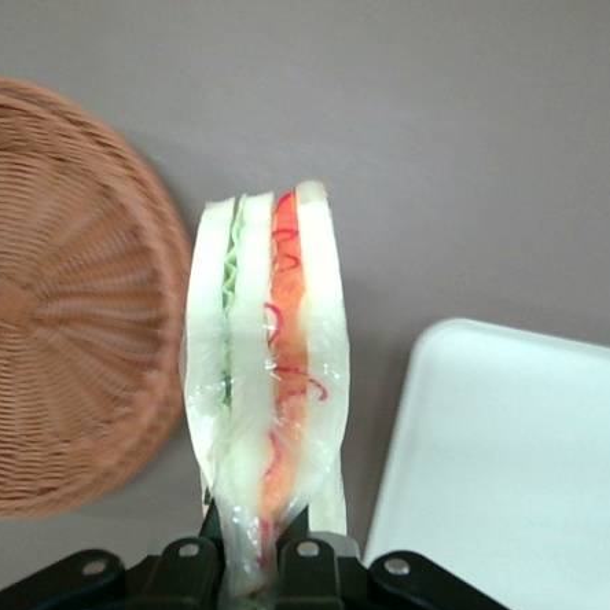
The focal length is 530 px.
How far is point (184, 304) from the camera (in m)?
0.340
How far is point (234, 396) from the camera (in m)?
0.144
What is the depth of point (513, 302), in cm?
38.8
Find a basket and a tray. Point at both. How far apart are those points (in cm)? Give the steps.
Basket: pixel (0, 289), depth ≈ 38.7 cm
Tray: pixel (562, 481), depth ≈ 40.7 cm
Offset in the image plane ≈ 44.4 cm
Depth offset = 40.7 - 38.7 = 2.0 cm
Distance = √(offset in the image plane² + depth offset²) = √(44.4² + 2.0²) = 44.4 cm
